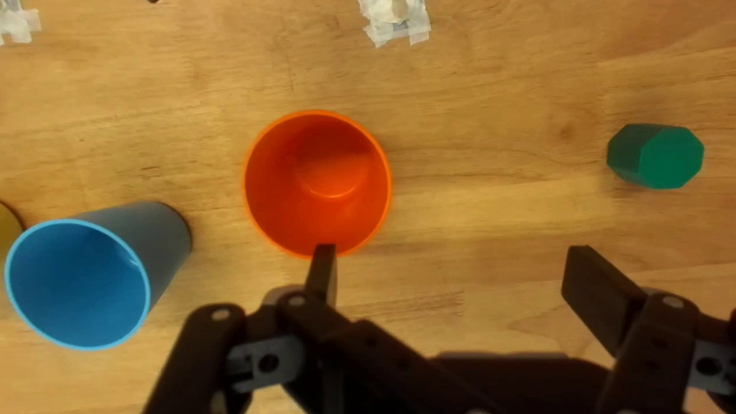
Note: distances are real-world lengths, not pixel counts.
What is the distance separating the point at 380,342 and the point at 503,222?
240 mm

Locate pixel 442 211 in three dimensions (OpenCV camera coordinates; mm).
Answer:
(54, 3, 308)

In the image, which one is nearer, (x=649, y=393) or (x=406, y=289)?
(x=649, y=393)

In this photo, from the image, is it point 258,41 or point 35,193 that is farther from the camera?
point 35,193

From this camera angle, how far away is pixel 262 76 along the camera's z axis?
0.285 meters

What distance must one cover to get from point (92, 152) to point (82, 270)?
0.082 metres

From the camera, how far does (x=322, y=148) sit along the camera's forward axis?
29.4cm

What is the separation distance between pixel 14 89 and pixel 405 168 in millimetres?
270

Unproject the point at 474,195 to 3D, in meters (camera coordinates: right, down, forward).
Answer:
(0.076, -0.009, 0.305)

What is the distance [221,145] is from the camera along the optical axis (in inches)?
11.69

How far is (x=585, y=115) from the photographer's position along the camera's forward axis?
0.289m

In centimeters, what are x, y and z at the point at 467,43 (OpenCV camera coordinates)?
(6.5, -10.7, 27.8)

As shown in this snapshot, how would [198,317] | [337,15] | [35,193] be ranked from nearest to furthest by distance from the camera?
1. [198,317]
2. [337,15]
3. [35,193]

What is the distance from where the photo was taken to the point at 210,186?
0.305 m

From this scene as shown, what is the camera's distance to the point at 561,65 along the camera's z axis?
11.07 inches

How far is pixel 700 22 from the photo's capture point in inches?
10.82

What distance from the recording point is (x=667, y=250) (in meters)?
0.315

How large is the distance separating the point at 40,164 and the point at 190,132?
0.362 ft

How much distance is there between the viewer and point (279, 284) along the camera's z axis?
1.065 ft

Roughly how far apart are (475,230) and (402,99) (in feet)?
0.356

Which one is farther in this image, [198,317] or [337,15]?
[337,15]

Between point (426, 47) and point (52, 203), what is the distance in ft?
0.939

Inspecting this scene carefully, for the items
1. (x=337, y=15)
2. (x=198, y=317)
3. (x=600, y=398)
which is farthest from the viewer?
(x=337, y=15)
